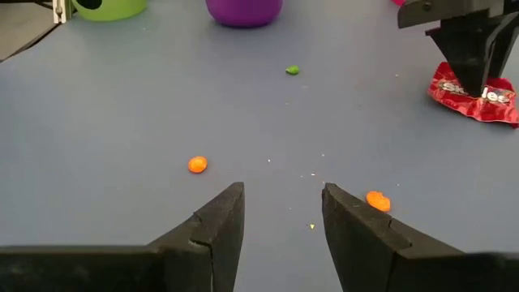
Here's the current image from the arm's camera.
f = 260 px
Q: From the camera's view, to catch the orange candy at (197, 165) before it topples sideways into the red candy packet at (491, 108), put the support on its left or right side?
A: right
Q: Turning the picture 90 degrees clockwise into portrait, which half would hold the red candy packet at (491, 108), the bottom or top?
A: bottom
Q: If the gripper ignored the item closer to the image's bottom edge, which of the orange candy at (197, 165) or the red candy packet at (491, 108) would it pick?
A: the red candy packet
